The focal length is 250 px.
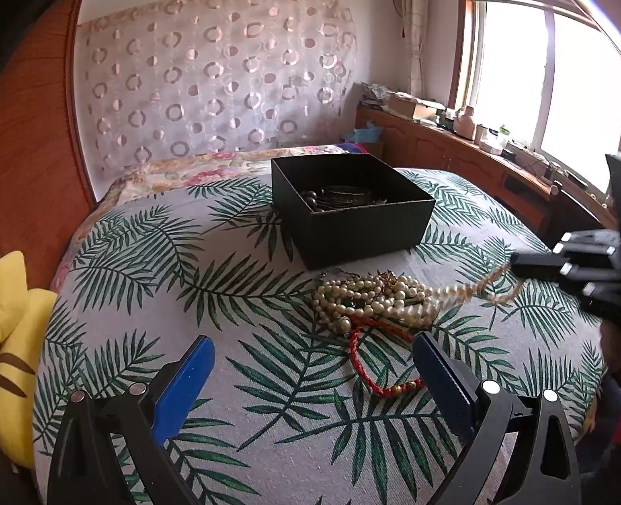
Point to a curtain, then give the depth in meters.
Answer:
[202, 85], 1.448 meters

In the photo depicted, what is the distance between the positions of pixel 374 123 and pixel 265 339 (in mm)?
2123

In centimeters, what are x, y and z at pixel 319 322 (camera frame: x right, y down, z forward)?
(0.6, 5.0, 17.0)

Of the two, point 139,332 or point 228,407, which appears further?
point 139,332

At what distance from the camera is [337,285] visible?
6.97 inches

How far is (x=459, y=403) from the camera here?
60 mm

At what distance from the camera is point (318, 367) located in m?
0.143

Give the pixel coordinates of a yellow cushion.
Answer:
(13,355)

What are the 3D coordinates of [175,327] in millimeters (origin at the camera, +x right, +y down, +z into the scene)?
(-100, 54, 156)

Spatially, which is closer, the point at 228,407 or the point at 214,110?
the point at 228,407

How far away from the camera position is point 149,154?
159.2 cm

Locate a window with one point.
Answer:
(556,81)

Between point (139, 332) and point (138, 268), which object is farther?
point (138, 268)

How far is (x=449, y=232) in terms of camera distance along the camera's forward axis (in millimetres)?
273

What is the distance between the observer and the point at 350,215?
0.183 m

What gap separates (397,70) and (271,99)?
3.921ft

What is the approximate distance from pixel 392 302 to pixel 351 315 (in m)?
0.033

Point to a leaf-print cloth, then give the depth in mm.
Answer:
(242, 395), 125 mm

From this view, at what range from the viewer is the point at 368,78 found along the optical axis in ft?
6.013

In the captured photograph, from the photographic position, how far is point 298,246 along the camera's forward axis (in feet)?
0.732

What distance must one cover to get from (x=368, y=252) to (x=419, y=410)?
140 millimetres

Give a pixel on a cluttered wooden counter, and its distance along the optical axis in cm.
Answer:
(456, 147), 121.4 cm
